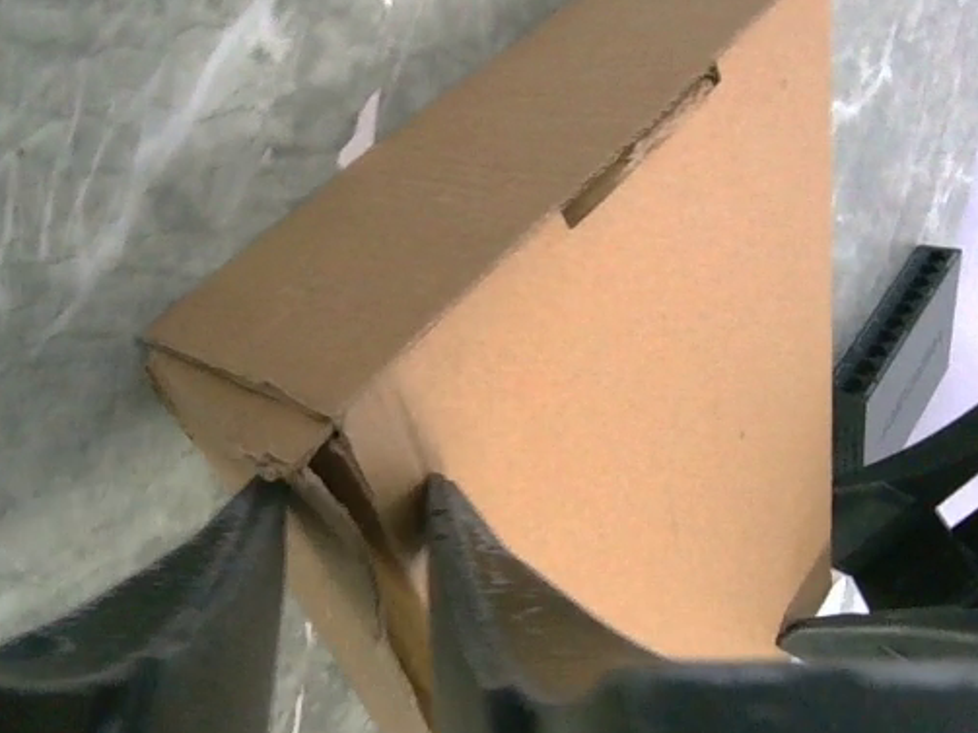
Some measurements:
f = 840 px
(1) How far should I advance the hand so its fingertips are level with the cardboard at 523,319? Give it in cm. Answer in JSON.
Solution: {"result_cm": 2.6}
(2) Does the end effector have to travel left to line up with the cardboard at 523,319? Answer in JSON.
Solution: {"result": false}
